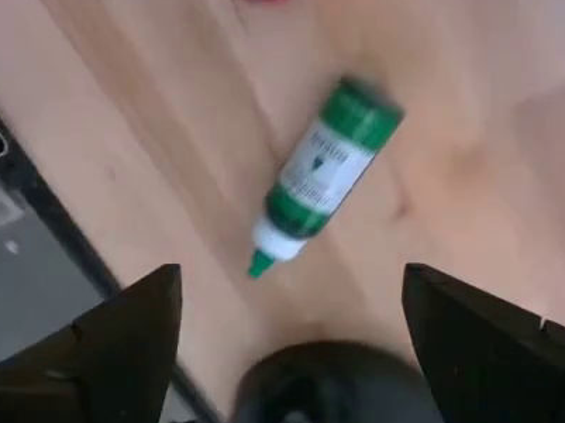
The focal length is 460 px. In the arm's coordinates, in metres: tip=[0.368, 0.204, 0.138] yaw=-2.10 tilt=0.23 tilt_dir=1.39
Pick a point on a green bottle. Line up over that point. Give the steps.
Green bottle: pixel (361, 116)
Going straight down, the gripper lands at: (335, 151)
Error right in the image ~ 0.010 m
Error up in the image ~ 0.016 m
Image right, in the arm's axes = (cos(yaw), sin(yaw)) = (cos(-2.10), sin(-2.10)) = (-0.505, -0.863)
Image up, in the arm's axes = (-sin(yaw), cos(yaw)) = (0.863, -0.505)
Move = error right * image right + error up * image up = 0.010 * (-0.505, -0.863) + 0.016 * (0.863, -0.505) = (0.009, -0.017) m
New position = tip + move = (0.368, 0.204) + (0.009, -0.017) = (0.377, 0.187) m
Distance to move = sqrt(0.009**2 + (-0.017)**2) = 0.019 m
Lined up to begin with (within 0.02 m)? 0.019 < 0.02, so yes
